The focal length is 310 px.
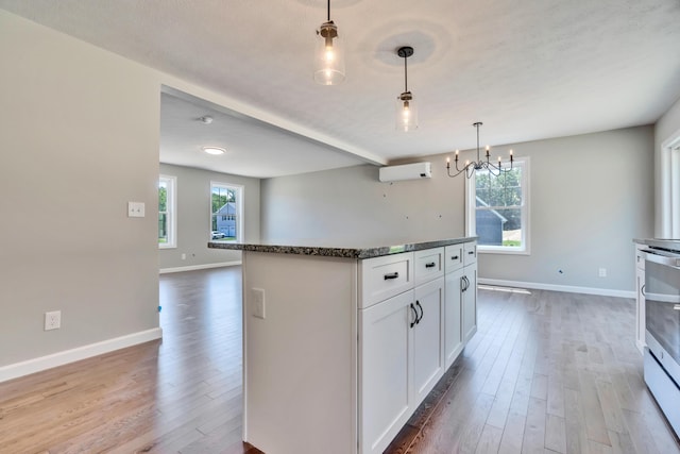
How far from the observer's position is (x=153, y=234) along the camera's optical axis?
8.87ft

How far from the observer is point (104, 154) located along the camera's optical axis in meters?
2.41

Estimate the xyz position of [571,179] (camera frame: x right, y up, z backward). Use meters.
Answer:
(3.49, 0.72, -4.74)

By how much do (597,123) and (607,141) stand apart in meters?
0.53

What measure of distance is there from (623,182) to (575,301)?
1825mm

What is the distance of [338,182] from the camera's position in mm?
7281

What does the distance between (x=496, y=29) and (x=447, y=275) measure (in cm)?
174

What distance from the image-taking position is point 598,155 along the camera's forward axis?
4562mm

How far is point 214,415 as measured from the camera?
1.67m

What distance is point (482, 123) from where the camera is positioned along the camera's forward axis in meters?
4.15

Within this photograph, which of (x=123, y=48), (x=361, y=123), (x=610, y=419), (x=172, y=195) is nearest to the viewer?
(x=610, y=419)

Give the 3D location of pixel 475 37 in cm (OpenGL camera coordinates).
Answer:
(98, 137, -227)

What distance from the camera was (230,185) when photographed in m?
8.07

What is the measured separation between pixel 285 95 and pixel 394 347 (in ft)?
9.20

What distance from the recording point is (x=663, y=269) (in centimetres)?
168

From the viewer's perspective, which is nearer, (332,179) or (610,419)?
(610,419)

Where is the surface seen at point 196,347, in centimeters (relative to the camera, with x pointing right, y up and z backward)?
(-119, -99, -259)

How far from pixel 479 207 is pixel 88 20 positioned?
18.0ft

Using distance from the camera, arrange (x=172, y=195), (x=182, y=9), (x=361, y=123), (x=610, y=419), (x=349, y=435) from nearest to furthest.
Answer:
(x=349, y=435) → (x=610, y=419) → (x=182, y=9) → (x=361, y=123) → (x=172, y=195)

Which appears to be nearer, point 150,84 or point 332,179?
point 150,84

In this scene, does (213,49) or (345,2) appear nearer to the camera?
(345,2)

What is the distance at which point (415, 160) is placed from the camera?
20.6 ft

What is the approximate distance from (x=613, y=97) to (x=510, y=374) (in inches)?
125
